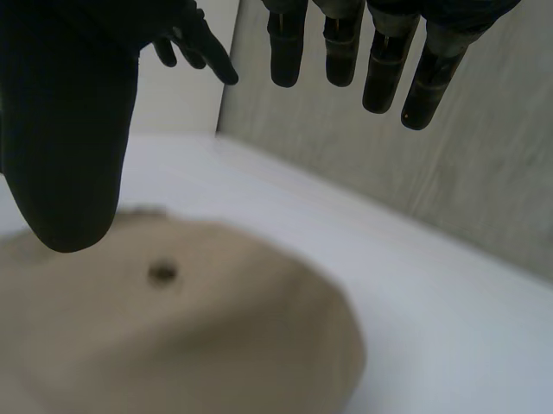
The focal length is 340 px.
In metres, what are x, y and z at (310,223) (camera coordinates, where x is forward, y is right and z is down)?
(0.530, 0.058, 0.030)

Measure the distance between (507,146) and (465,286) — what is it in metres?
0.250

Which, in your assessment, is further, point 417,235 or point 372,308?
point 417,235

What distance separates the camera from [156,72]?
2.479 feet

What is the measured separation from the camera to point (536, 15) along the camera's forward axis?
1.627 feet

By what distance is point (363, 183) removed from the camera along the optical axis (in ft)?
2.325

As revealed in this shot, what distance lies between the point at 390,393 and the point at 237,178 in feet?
1.487

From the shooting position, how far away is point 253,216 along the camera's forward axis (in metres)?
0.503

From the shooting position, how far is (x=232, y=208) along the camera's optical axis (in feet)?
1.669

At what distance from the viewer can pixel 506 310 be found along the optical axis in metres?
0.420

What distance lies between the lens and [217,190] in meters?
0.558

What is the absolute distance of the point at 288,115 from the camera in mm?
809

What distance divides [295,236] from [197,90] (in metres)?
0.551

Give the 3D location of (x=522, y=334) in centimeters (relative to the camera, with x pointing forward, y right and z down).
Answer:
(37.9, 28.0, 14.7)

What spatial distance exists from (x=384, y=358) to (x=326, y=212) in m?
0.320

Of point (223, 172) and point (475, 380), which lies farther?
point (223, 172)

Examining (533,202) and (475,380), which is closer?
(475,380)

